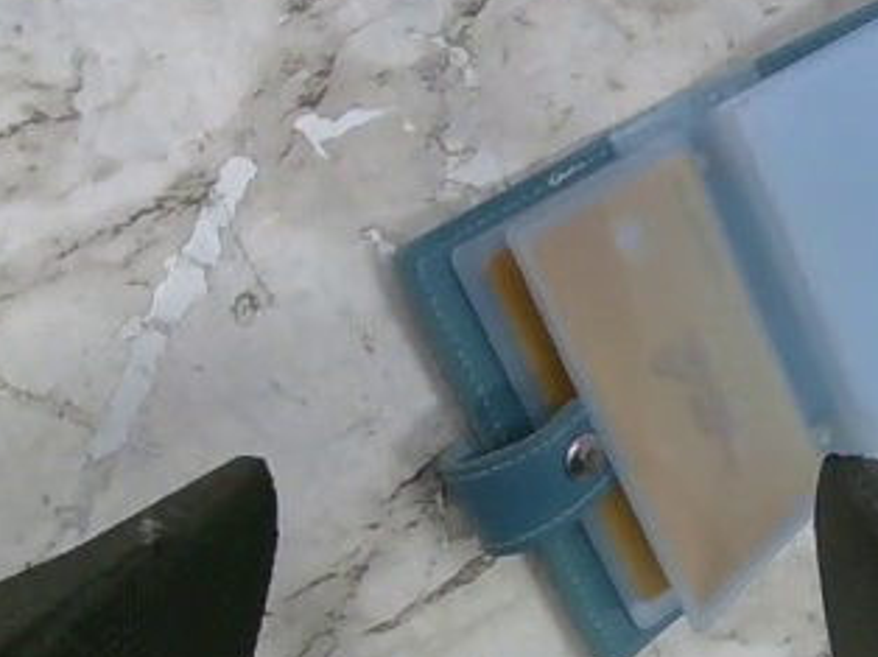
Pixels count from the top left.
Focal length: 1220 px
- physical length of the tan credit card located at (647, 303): 8.7 centimetres
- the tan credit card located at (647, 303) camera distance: 25.7 centimetres
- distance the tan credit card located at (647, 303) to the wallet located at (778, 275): 3.7 centimetres
